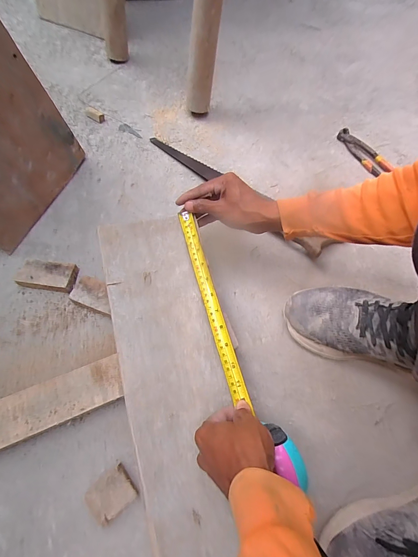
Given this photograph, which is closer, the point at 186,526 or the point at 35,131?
the point at 186,526

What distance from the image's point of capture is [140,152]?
634 mm

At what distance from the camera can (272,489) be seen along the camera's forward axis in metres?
0.212

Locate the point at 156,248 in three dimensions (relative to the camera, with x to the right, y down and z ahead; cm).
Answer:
(-8.2, -4.7, 44.1)

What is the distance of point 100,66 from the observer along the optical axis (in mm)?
751

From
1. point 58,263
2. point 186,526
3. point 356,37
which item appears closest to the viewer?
point 186,526

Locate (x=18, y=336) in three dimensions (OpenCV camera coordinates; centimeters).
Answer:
(-29.6, 9.0, 44.1)

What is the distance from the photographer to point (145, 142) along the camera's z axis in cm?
64.3

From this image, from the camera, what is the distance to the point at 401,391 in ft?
1.438

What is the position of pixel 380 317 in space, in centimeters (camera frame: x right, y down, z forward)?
(24.6, 5.5, 40.5)

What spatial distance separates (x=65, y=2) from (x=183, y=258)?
0.914 m

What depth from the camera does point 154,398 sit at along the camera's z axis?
36.6 centimetres

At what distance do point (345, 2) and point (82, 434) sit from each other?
1437mm

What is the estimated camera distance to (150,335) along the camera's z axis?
1.288 feet

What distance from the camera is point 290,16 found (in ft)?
2.954

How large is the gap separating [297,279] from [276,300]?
0.204ft

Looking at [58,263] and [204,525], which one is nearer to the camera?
[204,525]

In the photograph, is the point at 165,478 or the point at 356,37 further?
the point at 356,37

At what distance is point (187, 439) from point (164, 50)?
3.133ft

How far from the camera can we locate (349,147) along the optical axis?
2.175ft

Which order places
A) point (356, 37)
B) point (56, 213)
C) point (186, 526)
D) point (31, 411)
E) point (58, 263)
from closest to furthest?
point (186, 526)
point (31, 411)
point (58, 263)
point (56, 213)
point (356, 37)

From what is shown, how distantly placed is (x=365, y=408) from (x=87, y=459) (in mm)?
406

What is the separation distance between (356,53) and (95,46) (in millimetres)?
764
